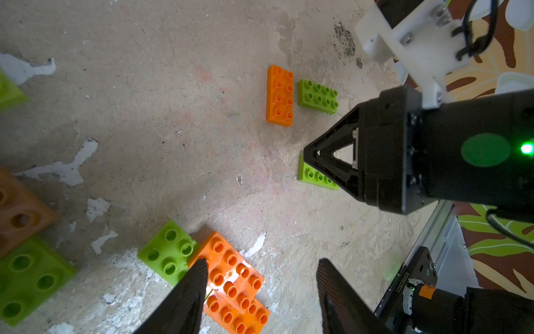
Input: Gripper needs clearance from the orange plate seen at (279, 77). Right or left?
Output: Left.
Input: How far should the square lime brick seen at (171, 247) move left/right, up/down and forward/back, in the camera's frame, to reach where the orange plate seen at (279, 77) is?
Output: 8.9 cm to the right, then 15.7 cm up, then 7.7 cm forward.
